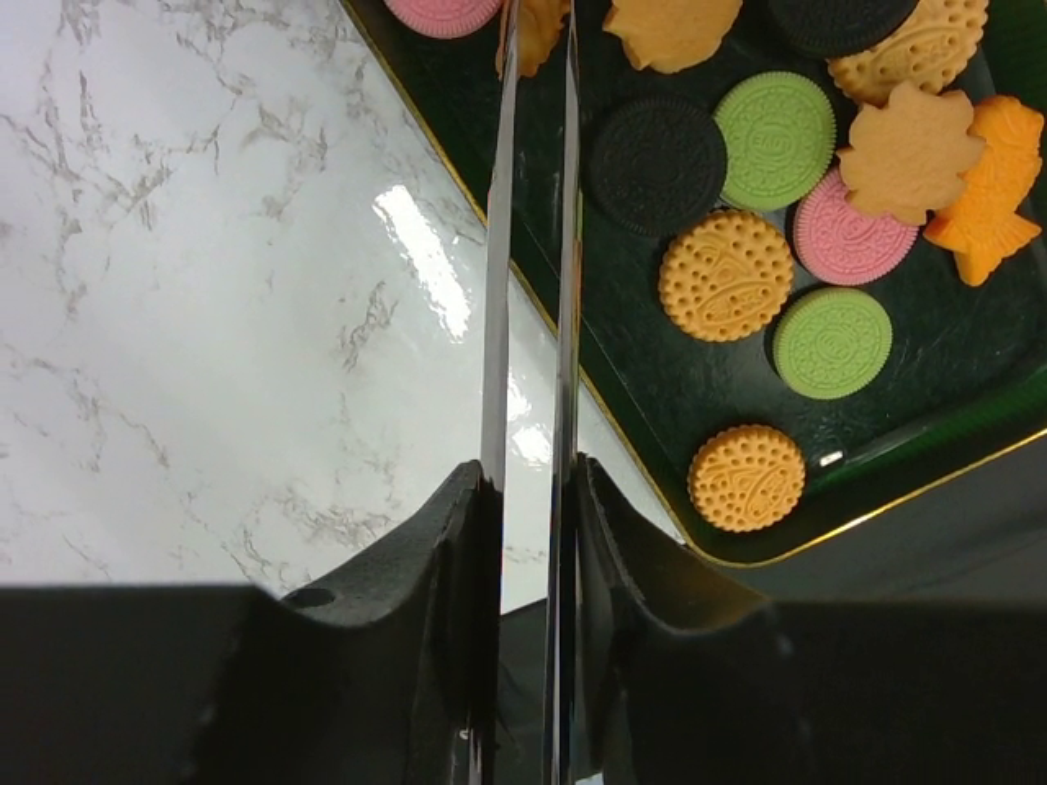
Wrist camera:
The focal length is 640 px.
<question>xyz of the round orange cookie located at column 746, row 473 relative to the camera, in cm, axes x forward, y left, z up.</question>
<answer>[26.2, -8.8, -3.2]</answer>
